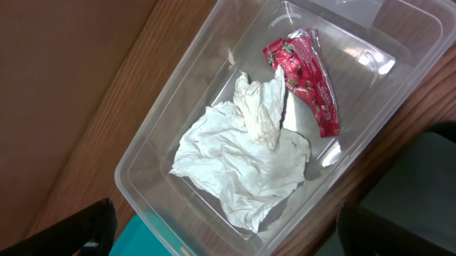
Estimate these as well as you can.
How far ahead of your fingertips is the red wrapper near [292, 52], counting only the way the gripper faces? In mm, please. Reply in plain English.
Measured along the approach axis, the fingertips are short of the red wrapper near [292, 52] by 223 mm.

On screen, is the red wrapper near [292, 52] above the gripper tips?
Yes.

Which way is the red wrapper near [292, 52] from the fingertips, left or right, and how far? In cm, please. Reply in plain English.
Lining my fingers up with the red wrapper near [292, 52] takes a sideways move of 7.9 cm to the right.

